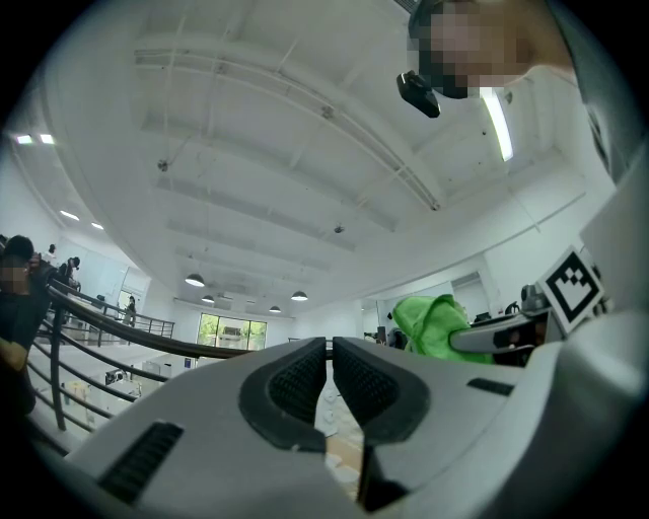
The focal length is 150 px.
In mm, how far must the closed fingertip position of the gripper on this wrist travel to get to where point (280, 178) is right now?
3080

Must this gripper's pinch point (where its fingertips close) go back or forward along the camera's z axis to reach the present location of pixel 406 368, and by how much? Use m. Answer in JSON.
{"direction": "back", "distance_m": 0.054}

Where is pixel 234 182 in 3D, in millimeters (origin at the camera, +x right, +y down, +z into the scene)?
(-1807, -1525, 2558)

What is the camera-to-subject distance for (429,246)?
3067mm

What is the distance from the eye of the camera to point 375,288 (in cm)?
398.0

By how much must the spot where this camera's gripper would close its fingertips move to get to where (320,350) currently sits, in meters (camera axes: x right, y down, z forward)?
(-0.012, 0.007, -0.017)

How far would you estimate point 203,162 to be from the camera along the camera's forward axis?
6.679ft

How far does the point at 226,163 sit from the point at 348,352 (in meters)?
3.290

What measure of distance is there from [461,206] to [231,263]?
658.0 cm

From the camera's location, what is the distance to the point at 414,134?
68.19 inches

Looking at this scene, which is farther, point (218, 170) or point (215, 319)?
point (215, 319)

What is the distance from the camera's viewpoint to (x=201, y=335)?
471.1 cm

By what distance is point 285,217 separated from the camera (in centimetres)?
352.1

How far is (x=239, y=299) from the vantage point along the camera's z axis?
18.217 ft

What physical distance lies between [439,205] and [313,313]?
5532 mm

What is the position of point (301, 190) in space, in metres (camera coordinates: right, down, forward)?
(-0.492, -1.393, 2.848)

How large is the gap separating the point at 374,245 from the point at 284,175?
118.17 inches

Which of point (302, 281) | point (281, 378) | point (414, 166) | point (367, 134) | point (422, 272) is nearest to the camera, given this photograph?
point (281, 378)

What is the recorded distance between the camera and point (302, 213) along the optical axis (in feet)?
11.177

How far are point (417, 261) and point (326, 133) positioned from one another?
316.4 cm

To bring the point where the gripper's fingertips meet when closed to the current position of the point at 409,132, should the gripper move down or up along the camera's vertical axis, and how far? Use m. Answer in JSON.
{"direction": "up", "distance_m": 1.971}

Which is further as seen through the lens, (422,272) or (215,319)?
(215,319)

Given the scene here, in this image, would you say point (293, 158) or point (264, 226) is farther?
point (264, 226)

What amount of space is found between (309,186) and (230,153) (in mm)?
1459

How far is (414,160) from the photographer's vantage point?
2.054 meters

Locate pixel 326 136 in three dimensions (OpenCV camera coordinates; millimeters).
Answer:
(-7, -1860, 1920)

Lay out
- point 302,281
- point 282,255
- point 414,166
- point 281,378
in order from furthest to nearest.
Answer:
point 302,281, point 282,255, point 414,166, point 281,378
